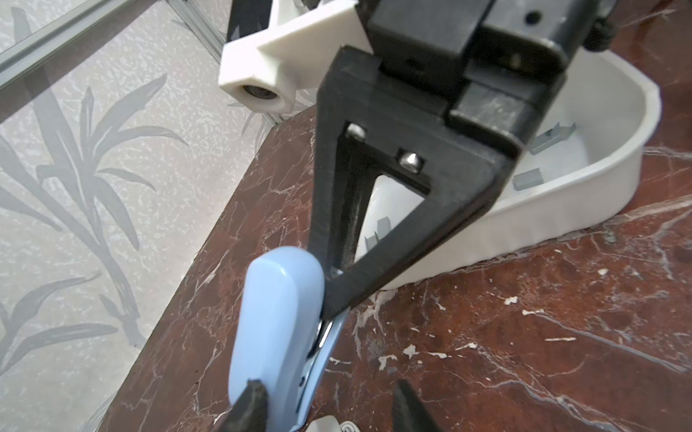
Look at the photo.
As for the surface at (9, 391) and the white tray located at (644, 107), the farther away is the surface at (9, 391).
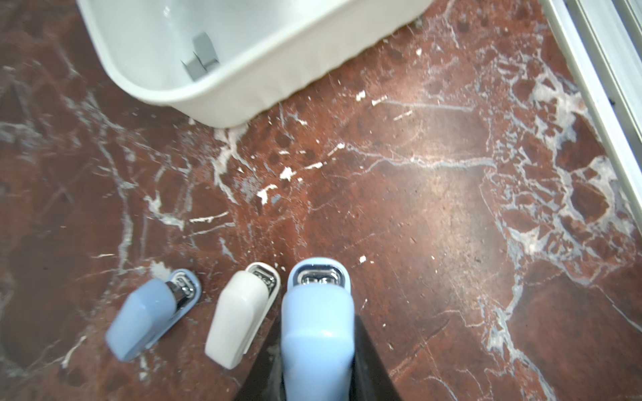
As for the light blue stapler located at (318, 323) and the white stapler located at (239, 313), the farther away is the white stapler.
